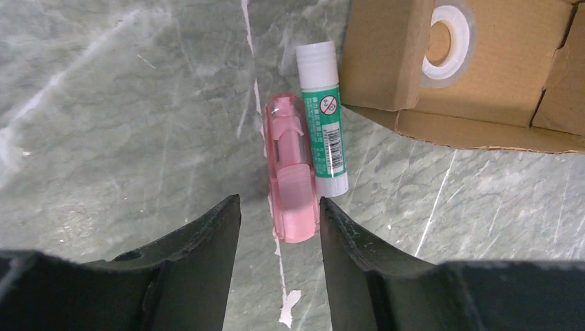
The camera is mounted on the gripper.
estimated width of the green glue stick: 1.7 cm
the green glue stick major axis length: 8.1 cm
d(the green glue stick at (315, 54), the tape roll at (450, 69)): 9.2 cm
the tape roll camera range: 17.8 cm
